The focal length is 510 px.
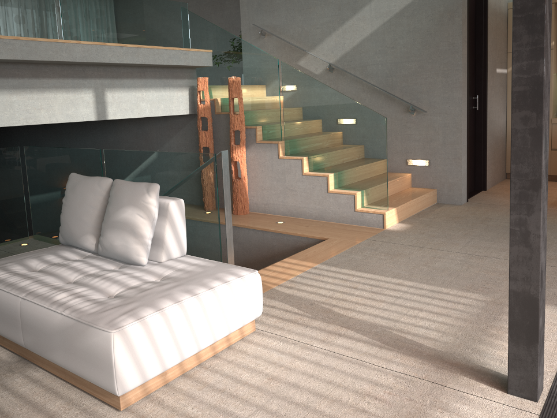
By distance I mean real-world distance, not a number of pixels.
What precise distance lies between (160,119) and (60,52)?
2350 millimetres

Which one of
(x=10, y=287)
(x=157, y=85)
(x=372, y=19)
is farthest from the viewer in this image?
(x=372, y=19)

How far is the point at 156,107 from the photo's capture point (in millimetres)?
5888

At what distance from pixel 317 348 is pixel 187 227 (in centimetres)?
151

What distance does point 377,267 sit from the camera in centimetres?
404

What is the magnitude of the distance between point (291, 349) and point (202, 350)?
1.59 ft

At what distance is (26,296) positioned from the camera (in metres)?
2.66

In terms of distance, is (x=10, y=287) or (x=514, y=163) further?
(x=10, y=287)

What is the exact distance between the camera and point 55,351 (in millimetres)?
2513

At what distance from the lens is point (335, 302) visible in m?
3.41

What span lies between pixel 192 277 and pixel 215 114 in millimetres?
3782

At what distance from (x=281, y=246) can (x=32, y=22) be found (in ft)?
10.5

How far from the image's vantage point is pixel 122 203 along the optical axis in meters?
3.15

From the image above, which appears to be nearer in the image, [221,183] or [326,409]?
[326,409]

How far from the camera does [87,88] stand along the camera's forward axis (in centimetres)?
516

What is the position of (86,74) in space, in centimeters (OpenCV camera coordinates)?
(-197, -137, 513)

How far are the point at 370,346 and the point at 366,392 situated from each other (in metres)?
0.44

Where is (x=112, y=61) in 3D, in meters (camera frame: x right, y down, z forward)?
(-1.67, -1.48, 5.03)

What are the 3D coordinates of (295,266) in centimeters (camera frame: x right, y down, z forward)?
(14, 46, 416)

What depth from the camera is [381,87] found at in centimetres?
636

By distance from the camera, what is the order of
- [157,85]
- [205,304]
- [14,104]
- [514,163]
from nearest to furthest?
1. [514,163]
2. [205,304]
3. [14,104]
4. [157,85]

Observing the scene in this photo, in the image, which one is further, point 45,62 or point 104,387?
point 45,62

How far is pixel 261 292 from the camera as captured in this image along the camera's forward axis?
297 centimetres
